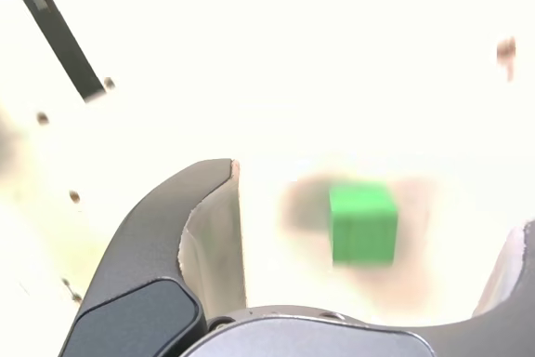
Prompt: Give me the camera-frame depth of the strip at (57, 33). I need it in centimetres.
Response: Roughly 24.5 centimetres.

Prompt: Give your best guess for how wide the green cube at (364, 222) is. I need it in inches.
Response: Somewhere near 1.7 inches.

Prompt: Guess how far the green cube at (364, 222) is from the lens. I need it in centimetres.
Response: Roughly 23.5 centimetres.

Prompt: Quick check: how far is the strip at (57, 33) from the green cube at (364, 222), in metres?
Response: 0.242 metres

